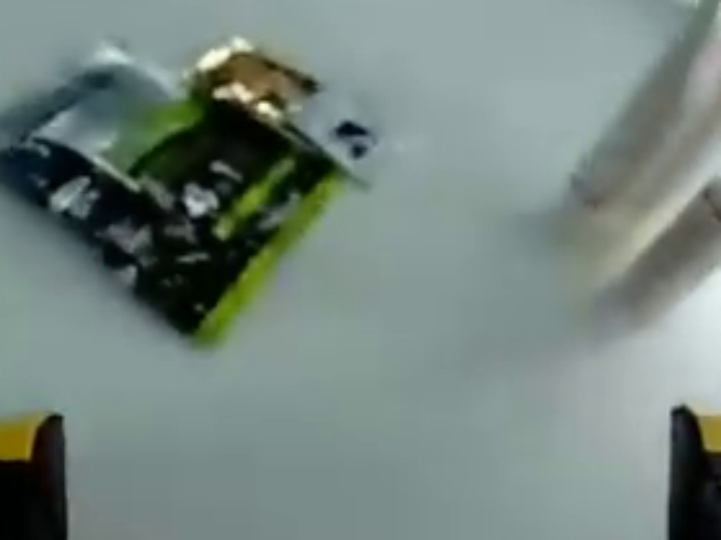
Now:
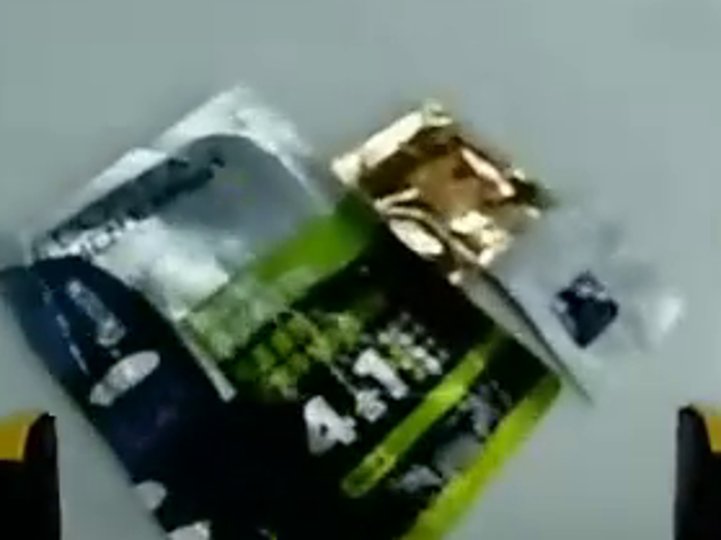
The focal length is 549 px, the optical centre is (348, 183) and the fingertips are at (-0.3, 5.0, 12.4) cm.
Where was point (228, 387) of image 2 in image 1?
[134, 184]
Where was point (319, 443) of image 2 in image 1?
[195, 207]
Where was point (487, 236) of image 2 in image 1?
[284, 103]
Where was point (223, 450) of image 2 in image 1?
[137, 218]
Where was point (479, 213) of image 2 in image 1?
[278, 92]
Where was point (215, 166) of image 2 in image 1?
[107, 79]
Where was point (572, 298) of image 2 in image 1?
[343, 133]
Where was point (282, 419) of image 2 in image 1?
[171, 197]
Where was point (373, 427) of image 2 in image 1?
[228, 198]
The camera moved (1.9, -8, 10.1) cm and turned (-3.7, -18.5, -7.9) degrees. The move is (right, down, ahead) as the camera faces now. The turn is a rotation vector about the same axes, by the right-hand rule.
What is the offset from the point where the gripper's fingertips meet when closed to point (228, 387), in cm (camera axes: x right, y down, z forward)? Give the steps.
Match in image 1: (134, 184)
Lens distortion: noticeable, but triangulation still works here
Corrected for the turn = (134, 184) rotated by (3.7, 18.5, 7.9) degrees = (324, 134)
Shift in y = 134 − 387 = -253 px
Pixels from centre = 134 − 183 = -49 px
Depth = (focal length × move down − pixels from centre × move ahead) / shift = (549 × (-8) − (-49) × 10.1) / (-253) = (-4392 − (-494.9)) / (-253) = -3897.1 / (-253) = 15.4 cm
Right of the camera ≈ -3.6 cm
Down from the camera ≈ 6.1 cm
From the fingertips = (right, down, depth) − fingertips = (-3.6, 6.1, 15.4) − (-0.3, 5.0, 12.4) = (-3.3, 1.1, 3.0) cm
Would the fingertips close on that exact spot? no
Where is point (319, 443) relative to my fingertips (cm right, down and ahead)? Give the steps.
Match in image 1: (195, 207)
Lens distortion: too large to triangulate
Estimated depth ≈ 13.9 cm
Right of the camera ≈ -0.8 cm
Down from the camera ≈ 7.2 cm
From the fingertips = (right, down, depth) − fingertips = (-0.8, 7.2, 13.9) − (-0.3, 5.0, 12.4) = (-0.5, 2.2, 1.5) cm
Would the fingertips close on that exact spot? no
